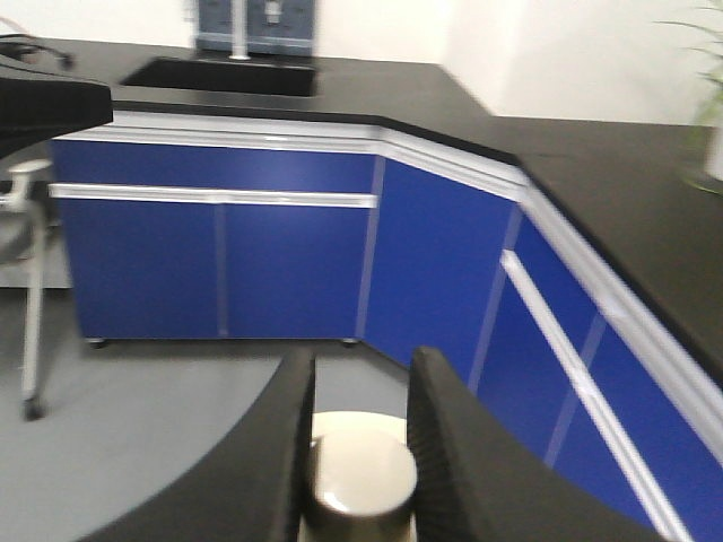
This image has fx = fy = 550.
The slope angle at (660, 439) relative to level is 89°.
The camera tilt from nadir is 59°.
